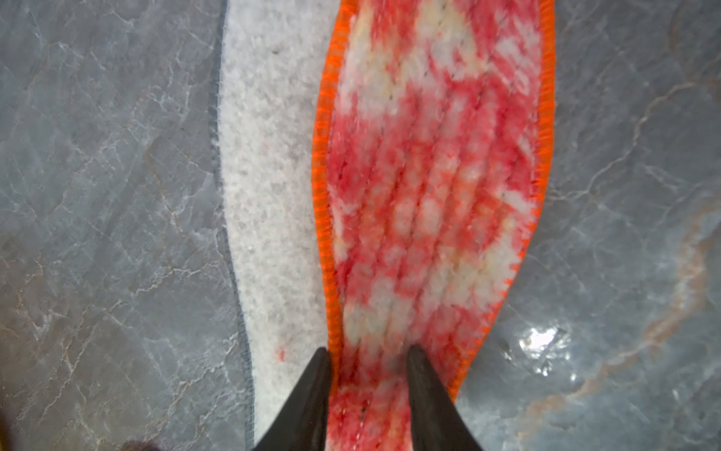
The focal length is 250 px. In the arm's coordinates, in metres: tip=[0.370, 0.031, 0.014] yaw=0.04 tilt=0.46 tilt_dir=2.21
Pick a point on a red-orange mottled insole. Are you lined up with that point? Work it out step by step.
Red-orange mottled insole: at (434, 133)
Where the gripper would land: (367, 363)
Error right in the picture ~ 0.021 m
Error up in the picture ~ 0.077 m
Picture right, in the arm's axes = (cos(yaw), sin(yaw)) = (cos(0.04), sin(0.04)) = (0.999, 0.040)
Picture up, in the arm's axes = (-sin(yaw), cos(yaw)) = (-0.040, 0.999)
Move = error right * picture right + error up * picture up = 0.021 * (0.999, 0.040) + 0.077 * (-0.040, 0.999) = (0.018, 0.078) m
Goal = tip + move = (0.370, 0.031) + (0.018, 0.078) = (0.388, 0.109) m
Distance to move = sqrt(0.018**2 + 0.078**2) = 0.080 m
Lined up (within 0.02 m)? 0.080 >= 0.02, so no
